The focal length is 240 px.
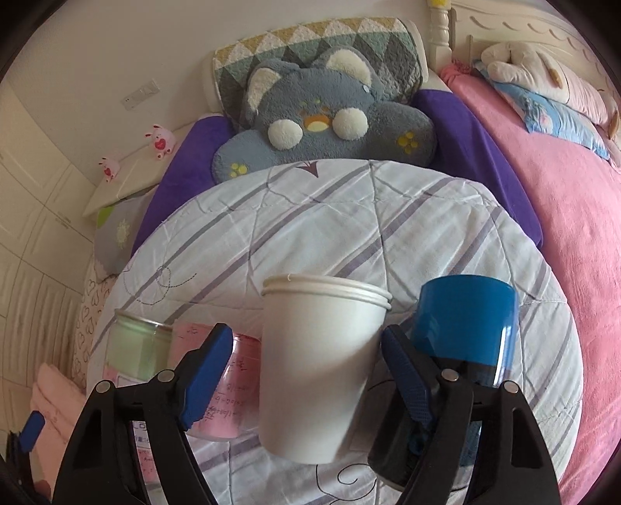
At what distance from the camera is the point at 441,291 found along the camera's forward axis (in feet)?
0.341

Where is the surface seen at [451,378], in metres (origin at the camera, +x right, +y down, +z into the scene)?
(0.051, 0.039, 0.066)

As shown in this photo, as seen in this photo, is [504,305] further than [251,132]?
No

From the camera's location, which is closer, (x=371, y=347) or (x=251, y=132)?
(x=371, y=347)

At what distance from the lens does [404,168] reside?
8.15 inches

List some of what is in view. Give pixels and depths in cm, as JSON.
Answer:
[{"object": "round quilted tabletop", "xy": [349, 217], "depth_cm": 19.4}, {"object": "small pink jar", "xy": [229, 388], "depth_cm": 11.4}, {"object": "blue can", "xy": [465, 322], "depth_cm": 8.9}]

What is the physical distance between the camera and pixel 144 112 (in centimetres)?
80.6

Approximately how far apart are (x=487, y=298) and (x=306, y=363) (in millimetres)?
90

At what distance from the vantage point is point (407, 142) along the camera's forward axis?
0.499 metres

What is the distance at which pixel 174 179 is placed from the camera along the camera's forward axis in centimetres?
54.7

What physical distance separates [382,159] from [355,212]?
1.484ft

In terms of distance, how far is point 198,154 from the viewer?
587 millimetres

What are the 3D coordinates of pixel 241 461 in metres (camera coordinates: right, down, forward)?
(-0.048, 0.144, 0.129)

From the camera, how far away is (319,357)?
100mm

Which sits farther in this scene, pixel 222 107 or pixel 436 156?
pixel 222 107

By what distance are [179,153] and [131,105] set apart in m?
0.687

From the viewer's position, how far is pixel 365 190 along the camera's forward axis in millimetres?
202

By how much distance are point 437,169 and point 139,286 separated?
2.047ft
